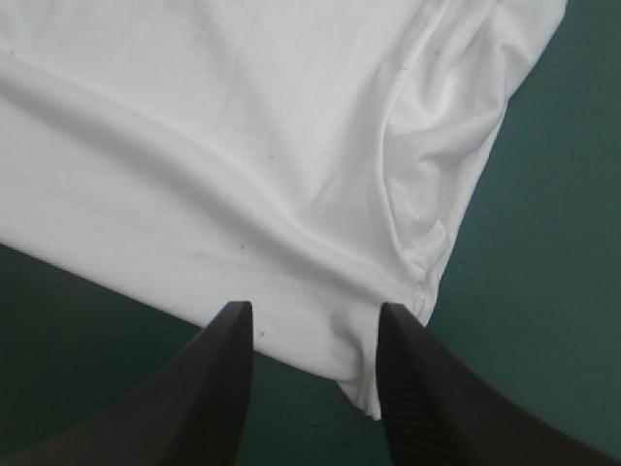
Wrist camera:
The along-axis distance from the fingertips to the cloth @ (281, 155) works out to 18.8 cm.
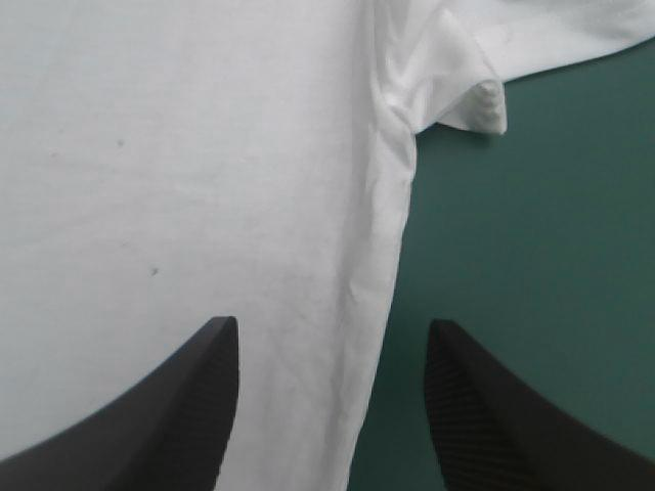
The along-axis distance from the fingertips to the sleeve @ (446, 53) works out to 12.7 cm.
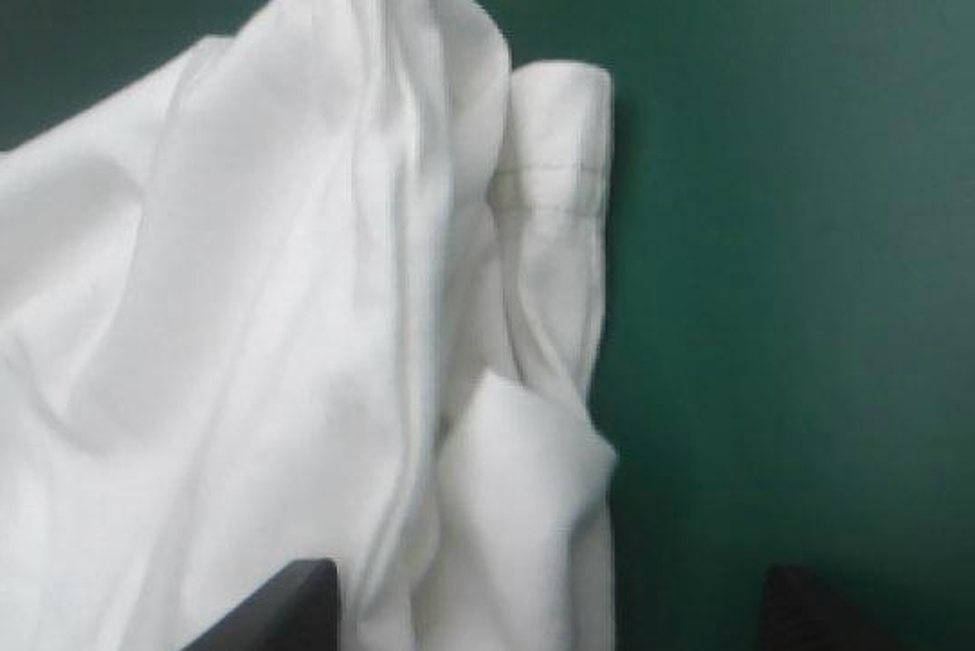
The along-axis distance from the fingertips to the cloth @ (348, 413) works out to 1.1 cm.
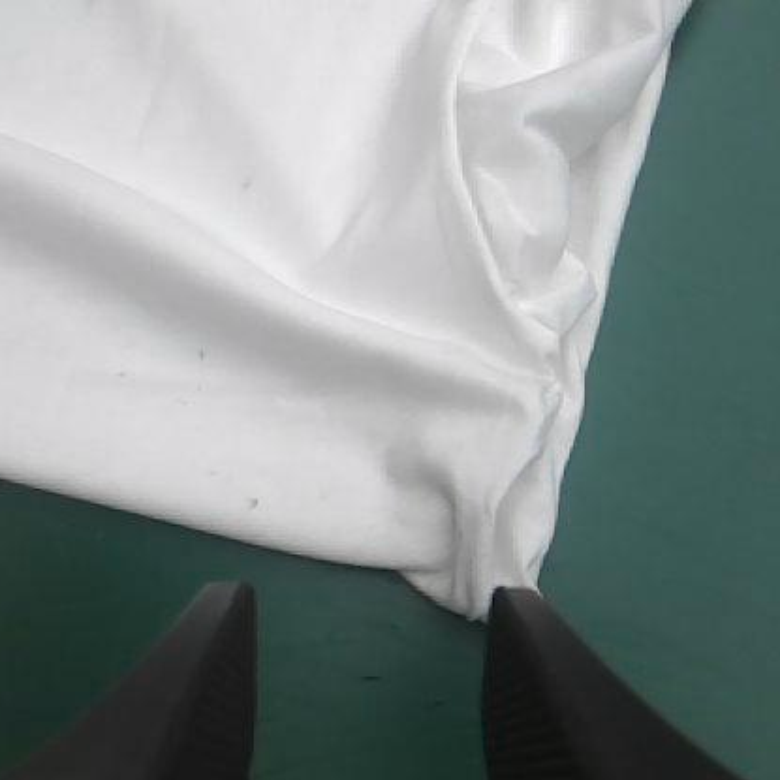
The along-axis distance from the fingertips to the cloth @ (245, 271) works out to 18.2 cm.
